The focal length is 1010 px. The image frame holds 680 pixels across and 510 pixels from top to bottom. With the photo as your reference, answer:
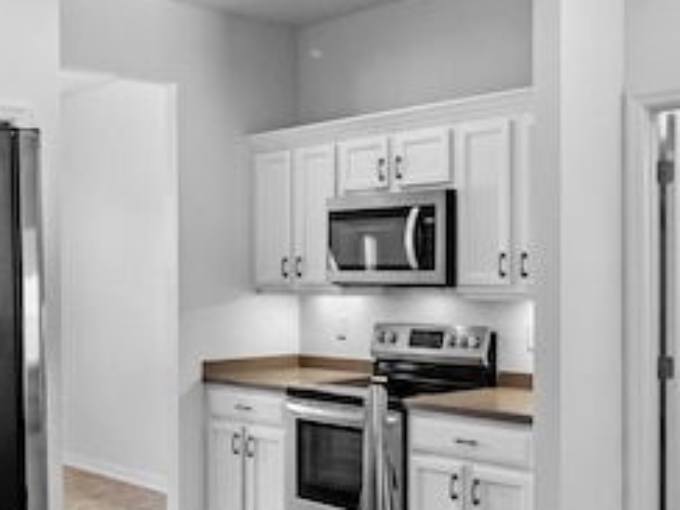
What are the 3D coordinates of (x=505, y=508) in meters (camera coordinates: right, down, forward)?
(0.61, 0.93, 3.65)

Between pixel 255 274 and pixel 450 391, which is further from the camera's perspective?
pixel 255 274

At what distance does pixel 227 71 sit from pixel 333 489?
2.19 metres

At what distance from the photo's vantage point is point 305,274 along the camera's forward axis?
4.97 m

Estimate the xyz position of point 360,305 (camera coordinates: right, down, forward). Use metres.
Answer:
(0.11, 0.25, 5.10)

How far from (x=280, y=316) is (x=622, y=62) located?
2.47 m

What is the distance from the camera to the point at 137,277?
677 cm

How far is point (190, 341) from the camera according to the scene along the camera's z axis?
16.4 ft

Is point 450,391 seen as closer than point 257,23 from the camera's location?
Yes

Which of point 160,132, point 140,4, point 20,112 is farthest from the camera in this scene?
point 160,132

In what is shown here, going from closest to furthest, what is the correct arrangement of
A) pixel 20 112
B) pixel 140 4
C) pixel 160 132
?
pixel 20 112
pixel 140 4
pixel 160 132

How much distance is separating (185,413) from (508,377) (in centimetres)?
161

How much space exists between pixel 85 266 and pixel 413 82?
3329 mm

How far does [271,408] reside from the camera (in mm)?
4687

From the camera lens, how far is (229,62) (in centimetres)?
520

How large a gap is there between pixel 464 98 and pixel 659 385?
5.03ft

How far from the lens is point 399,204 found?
4.40m

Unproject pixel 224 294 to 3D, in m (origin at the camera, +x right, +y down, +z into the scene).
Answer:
(-0.58, 0.20, 5.16)

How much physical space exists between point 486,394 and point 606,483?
0.76m

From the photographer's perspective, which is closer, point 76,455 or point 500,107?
point 500,107

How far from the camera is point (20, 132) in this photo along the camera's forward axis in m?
3.53

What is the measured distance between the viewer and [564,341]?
337 centimetres

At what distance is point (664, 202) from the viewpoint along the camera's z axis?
143 inches
